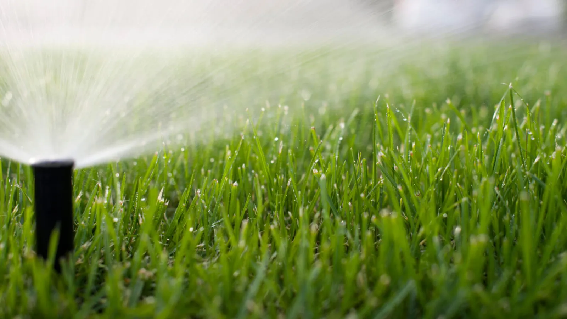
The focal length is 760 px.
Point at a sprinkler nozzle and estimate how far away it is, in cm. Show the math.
Location: (54, 207)
Endpoints: (53, 162), (58, 270)
Size in pixels = sqrt((58 - 53)**2 + (270 - 162)**2) = 108 px
Actual size ~ 5.8 cm
Depth = focal length * actual size / size in pixels = 760 * 5.8 / 108 = 40.8 cm
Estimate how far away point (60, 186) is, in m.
0.398
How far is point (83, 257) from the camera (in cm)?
43.7
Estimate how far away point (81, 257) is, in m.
0.439
